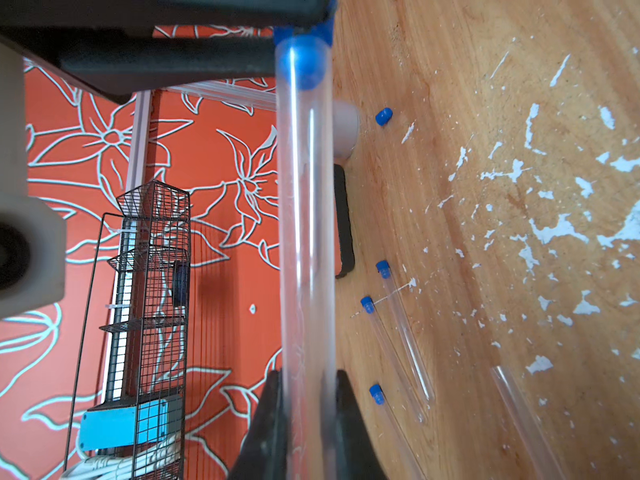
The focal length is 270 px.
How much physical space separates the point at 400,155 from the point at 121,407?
53.0cm

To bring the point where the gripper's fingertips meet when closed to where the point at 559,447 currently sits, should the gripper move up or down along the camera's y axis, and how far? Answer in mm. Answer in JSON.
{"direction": "down", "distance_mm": 88}

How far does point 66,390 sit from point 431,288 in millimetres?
630

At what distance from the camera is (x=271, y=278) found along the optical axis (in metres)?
0.672

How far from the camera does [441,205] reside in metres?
0.285

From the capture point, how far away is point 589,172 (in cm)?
17.6

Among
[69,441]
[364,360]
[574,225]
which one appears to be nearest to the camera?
[574,225]

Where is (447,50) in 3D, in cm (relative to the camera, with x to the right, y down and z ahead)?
(13.1, -18.4, 27.6)

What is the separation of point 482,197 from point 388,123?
17.3 centimetres

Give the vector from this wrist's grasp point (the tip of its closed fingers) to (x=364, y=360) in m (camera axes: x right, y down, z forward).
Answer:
(0.070, 0.125, 0.324)

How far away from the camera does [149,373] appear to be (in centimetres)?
51.4

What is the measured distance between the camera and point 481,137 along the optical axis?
243mm

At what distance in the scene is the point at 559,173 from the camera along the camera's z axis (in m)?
0.191

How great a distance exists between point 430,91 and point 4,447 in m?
0.794

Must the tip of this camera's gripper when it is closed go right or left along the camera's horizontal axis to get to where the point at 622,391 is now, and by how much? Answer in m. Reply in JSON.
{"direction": "right", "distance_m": 0.181}

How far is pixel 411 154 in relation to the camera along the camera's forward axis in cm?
32.4

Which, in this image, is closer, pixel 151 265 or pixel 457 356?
pixel 457 356

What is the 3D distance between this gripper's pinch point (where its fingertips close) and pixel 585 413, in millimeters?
202

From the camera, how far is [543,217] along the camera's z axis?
0.201 meters

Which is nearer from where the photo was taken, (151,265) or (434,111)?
(434,111)

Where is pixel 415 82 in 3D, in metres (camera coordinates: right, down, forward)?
(0.113, -0.175, 0.316)

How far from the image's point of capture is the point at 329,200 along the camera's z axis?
2.59 inches

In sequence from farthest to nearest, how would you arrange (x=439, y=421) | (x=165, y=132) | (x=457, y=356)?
(x=165, y=132) → (x=439, y=421) → (x=457, y=356)

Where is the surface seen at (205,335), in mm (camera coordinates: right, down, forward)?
(-245, 191, 577)

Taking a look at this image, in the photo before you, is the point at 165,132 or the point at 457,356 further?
the point at 165,132

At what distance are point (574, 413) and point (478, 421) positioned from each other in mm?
82

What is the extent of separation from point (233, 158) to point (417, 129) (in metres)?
0.552
